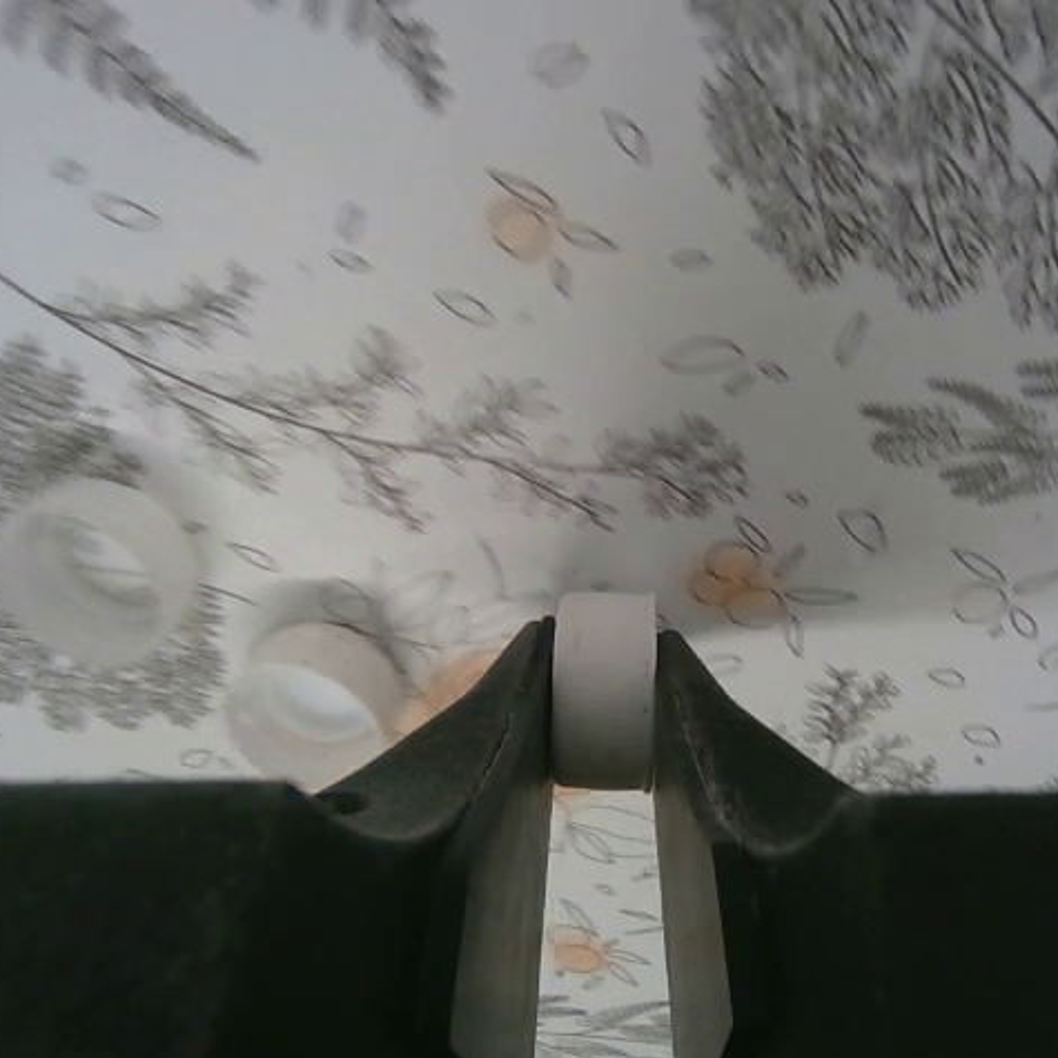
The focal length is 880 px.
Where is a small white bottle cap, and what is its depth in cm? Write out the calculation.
Pixel: (604, 720)
Edges: (604, 593), (604, 789)
Size in the image = 789 - 593 = 196 px
Physical size ≈ 3.0 cm
Distance from the camera = focal length * physical size / size in the image = 880 * 3.0 / 196 = 13.5 cm
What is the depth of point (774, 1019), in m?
0.06
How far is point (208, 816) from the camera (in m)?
0.03
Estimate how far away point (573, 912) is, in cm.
19.6
